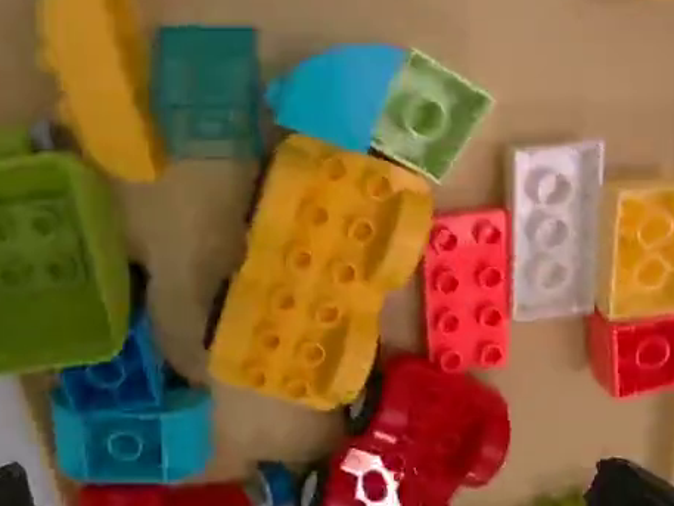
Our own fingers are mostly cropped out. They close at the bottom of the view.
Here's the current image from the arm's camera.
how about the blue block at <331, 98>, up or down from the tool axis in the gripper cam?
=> up
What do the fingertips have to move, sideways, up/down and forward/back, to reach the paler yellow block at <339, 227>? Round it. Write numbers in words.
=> one centimetre to the right / zero centimetres up / eleven centimetres forward
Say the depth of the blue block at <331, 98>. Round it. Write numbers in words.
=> seventeen centimetres
